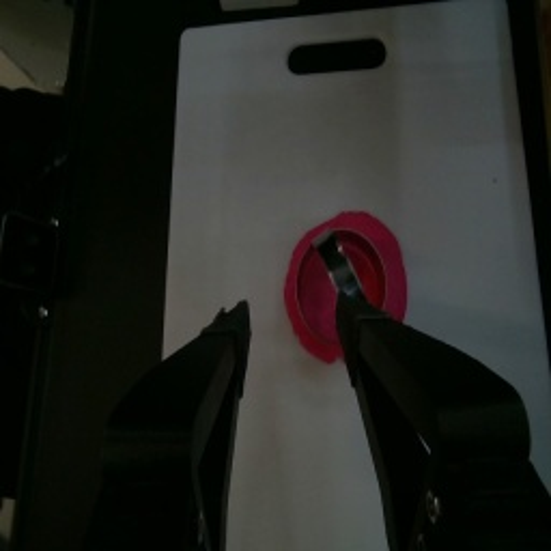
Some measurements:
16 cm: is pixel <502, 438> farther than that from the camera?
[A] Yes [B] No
[B] No
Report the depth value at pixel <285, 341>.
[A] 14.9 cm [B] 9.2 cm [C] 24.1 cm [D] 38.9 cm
[C] 24.1 cm
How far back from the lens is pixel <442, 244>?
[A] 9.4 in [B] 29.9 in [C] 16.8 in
[A] 9.4 in
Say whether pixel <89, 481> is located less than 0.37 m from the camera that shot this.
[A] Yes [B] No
[A] Yes
